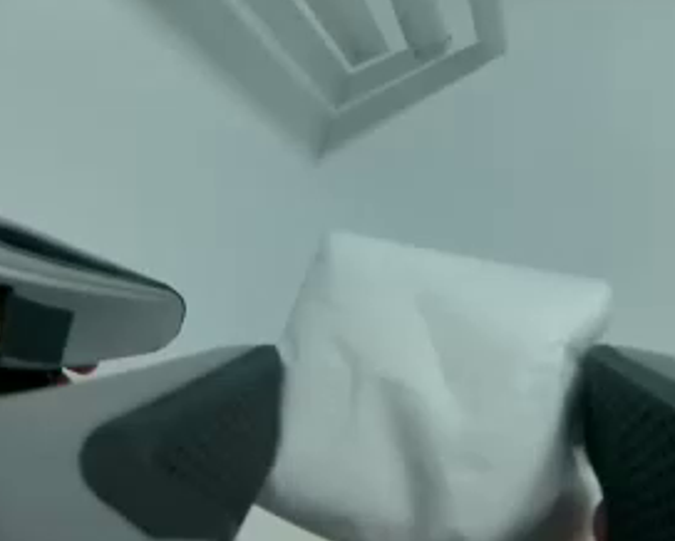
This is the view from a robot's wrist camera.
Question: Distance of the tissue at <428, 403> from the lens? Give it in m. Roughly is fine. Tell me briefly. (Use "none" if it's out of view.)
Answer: I'd estimate 0.07 m.

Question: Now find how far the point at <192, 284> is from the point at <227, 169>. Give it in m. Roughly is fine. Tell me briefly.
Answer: That's roughly 0.28 m.

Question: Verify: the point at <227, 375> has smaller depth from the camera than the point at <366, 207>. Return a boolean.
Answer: true

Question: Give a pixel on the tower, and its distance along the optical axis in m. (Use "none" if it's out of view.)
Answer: none

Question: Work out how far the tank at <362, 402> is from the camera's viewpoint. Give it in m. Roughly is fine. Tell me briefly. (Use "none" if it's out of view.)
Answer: none

